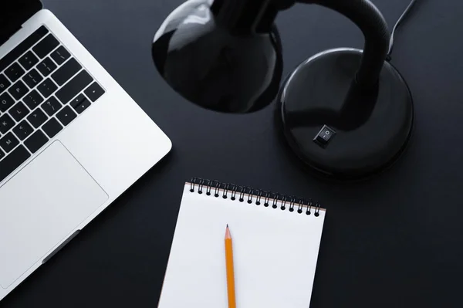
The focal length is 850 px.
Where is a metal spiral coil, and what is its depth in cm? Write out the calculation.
Location: (255, 196)
Endpoints: (190, 184), (319, 210)
Span in pixels = sqrt((319 - 190)**2 + (210 - 184)**2) = 132 px
Physical span ~ 13.8 cm
Depth = focal length * physical span / span in pixels = 850 * 13.8 / 132 = 88.9 cm
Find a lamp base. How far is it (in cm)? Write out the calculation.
Location: (346, 116)
Endpoints: (284, 84), (404, 147)
Span in pixels = sqrt((404 - 284)**2 + (147 - 84)**2) = 136 px
Physical span ~ 13.7 cm
Depth = focal length * physical span / span in pixels = 850 * 13.7 / 136 = 85.6 cm
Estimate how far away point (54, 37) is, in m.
0.91
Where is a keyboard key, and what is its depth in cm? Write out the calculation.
Location: (74, 86)
Endpoints: (59, 99), (89, 74)
Span in pixels = sqrt((89 - 59)**2 + (99 - 74)**2) = 39 px
Physical span ~ 4.1 cm
Depth = focal length * physical span / span in pixels = 850 * 4.1 / 39 = 89.4 cm
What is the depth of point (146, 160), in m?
0.88
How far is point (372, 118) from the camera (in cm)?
84.7
